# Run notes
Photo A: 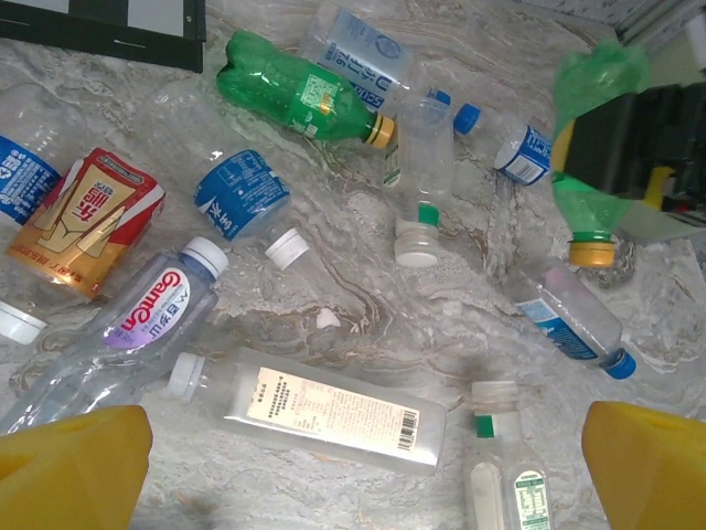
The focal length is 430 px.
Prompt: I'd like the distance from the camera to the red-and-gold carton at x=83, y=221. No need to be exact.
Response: 11 in.

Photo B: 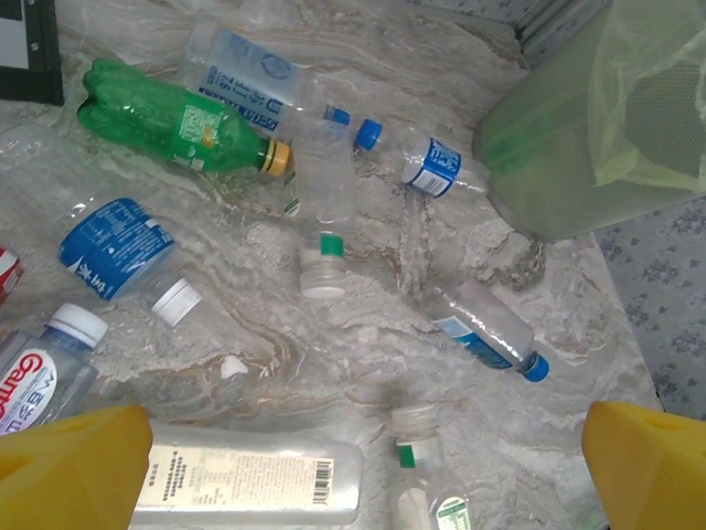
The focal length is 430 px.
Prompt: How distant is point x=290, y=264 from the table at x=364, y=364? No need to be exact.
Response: 5 in.

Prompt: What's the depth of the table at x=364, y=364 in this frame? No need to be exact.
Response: 16 in.

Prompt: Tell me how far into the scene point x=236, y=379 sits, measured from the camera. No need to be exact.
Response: 14 in.

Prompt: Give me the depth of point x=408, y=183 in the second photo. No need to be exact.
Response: 19 in.

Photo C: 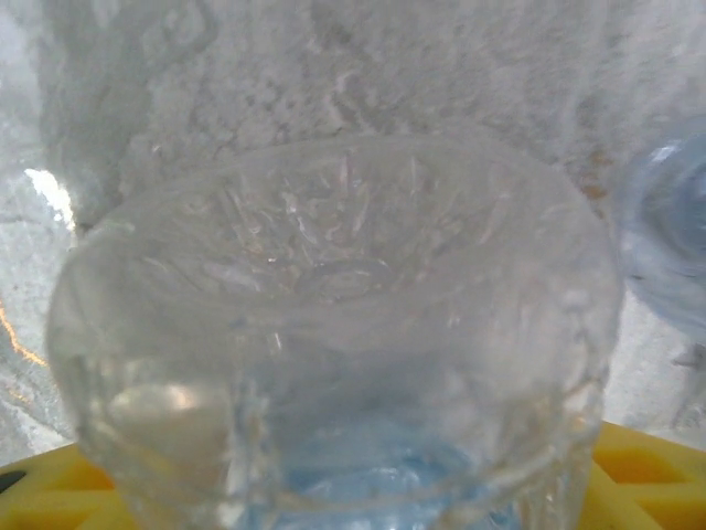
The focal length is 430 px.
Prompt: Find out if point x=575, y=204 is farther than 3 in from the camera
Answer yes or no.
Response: Yes.

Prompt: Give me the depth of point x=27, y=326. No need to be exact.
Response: 3 in.

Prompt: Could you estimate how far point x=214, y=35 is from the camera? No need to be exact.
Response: 3 in.

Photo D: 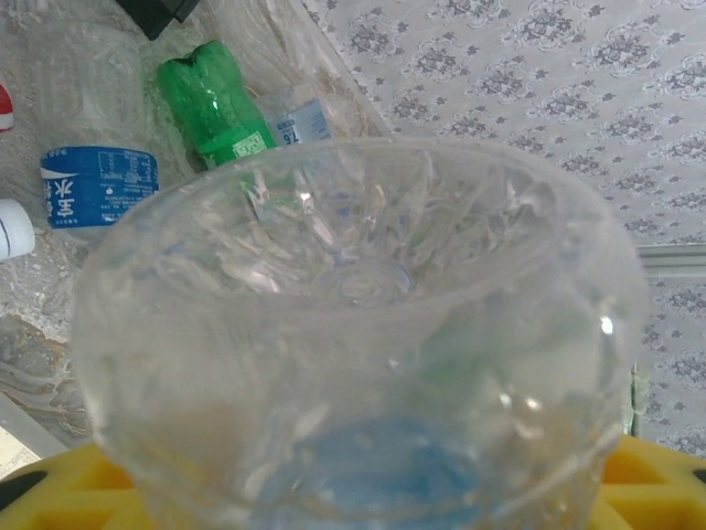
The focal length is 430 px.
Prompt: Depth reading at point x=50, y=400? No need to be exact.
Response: 11 in.

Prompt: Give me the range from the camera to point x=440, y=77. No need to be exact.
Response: 22 in.

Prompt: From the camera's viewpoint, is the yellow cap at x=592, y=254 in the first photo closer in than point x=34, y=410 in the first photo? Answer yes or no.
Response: No.

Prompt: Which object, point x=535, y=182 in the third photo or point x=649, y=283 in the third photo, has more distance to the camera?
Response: Point x=649, y=283 in the third photo.

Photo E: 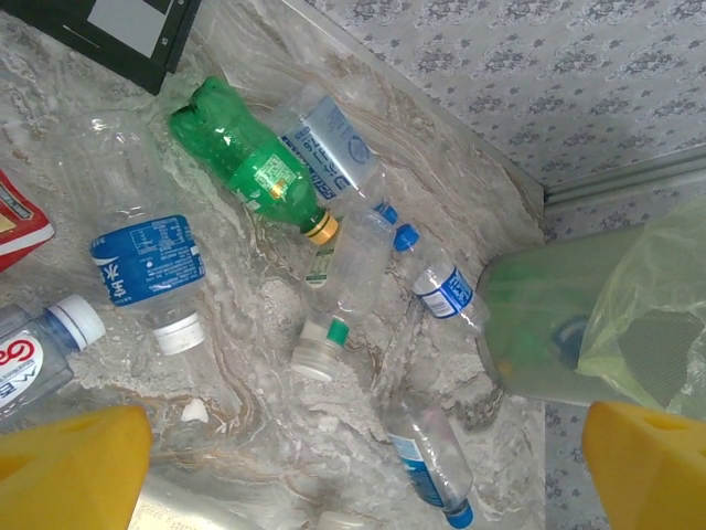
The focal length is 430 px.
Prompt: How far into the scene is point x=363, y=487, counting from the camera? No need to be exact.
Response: 17 in.

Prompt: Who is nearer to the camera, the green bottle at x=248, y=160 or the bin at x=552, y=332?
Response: The green bottle.

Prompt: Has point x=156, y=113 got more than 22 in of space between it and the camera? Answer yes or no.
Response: No.

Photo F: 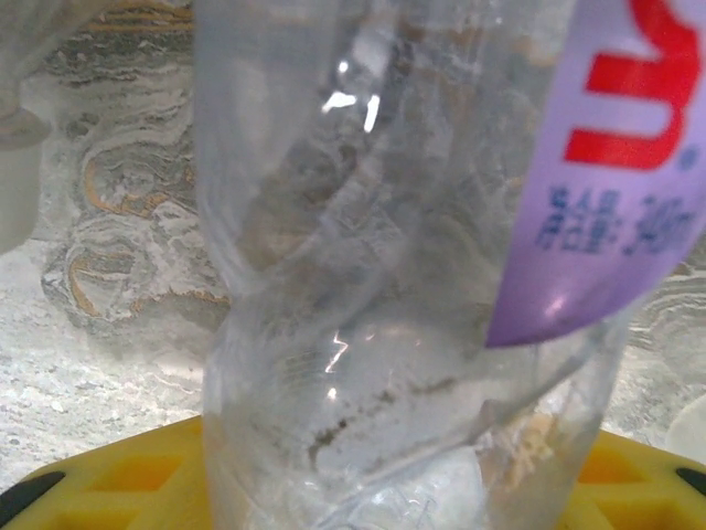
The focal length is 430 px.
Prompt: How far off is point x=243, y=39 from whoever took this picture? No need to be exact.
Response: 3 in.

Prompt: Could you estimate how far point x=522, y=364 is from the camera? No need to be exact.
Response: 4 in.

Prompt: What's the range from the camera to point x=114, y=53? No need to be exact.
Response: 3 in.

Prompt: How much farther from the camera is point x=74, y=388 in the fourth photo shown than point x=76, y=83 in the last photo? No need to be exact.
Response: 8 in.

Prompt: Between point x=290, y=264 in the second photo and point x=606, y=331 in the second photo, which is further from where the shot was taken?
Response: Point x=606, y=331 in the second photo.

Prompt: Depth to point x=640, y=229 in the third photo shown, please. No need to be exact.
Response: 5 in.

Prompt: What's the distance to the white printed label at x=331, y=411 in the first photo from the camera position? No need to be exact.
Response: 12 in.

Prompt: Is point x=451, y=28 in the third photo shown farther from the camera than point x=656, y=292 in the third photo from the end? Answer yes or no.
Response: No.

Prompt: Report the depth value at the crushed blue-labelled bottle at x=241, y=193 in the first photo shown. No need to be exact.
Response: 12 in.

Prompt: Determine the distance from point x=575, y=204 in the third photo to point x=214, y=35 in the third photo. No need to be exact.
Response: 4 in.

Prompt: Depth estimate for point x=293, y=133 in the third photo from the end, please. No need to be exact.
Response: 15 in.

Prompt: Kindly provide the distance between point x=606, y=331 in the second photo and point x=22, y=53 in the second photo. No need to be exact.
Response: 28 in.

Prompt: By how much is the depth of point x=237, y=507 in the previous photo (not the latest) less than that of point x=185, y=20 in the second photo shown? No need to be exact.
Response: 3 in.

